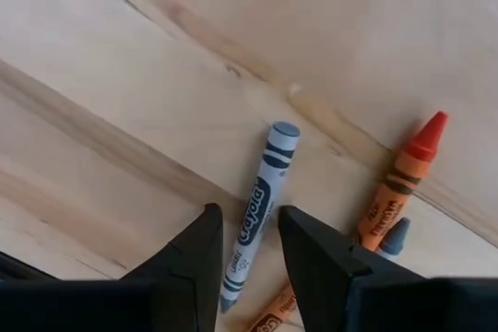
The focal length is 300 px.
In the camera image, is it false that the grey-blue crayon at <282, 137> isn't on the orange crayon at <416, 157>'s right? no
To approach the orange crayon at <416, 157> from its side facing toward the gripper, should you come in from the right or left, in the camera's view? left
